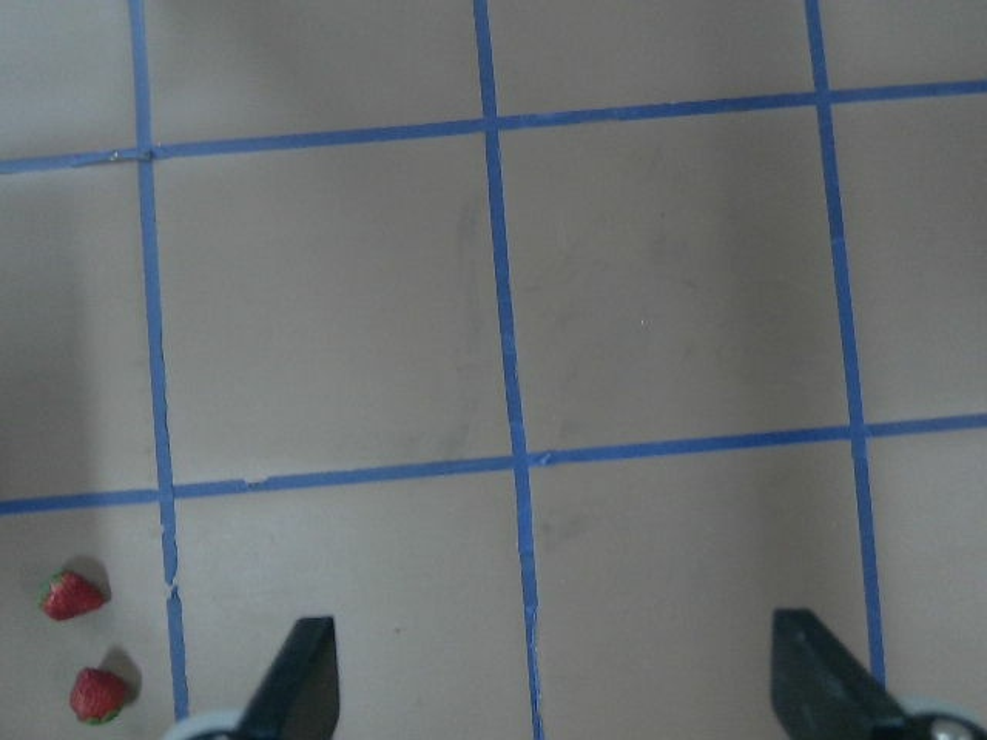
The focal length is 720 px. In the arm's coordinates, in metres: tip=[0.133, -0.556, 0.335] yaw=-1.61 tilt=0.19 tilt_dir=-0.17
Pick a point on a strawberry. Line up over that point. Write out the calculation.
Strawberry: pixel (70, 594)
Going straight down, the gripper lands at: (508, 494)
Offset right in the picture ~ -0.290 m
Offset up in the picture ~ -0.058 m
Picture right, in the arm's axes = (cos(yaw), sin(yaw)) = (cos(-1.61), sin(-1.61)) = (-0.039, -0.999)
Picture up, in the arm's axes = (-sin(yaw), cos(yaw)) = (0.999, -0.039)
Move = offset right * picture right + offset up * picture up = -0.290 * (-0.039, -0.999) + (-0.058) * (0.999, -0.039) = (-0.047, 0.292) m
Goal = tip + move = (0.133, -0.556) + (-0.047, 0.292) = (0.086, -0.264) m
Distance to move = sqrt((-0.047)**2 + 0.292**2) = 0.296 m
Lined up already (within 0.02 m)? 0.296 >= 0.02, so no
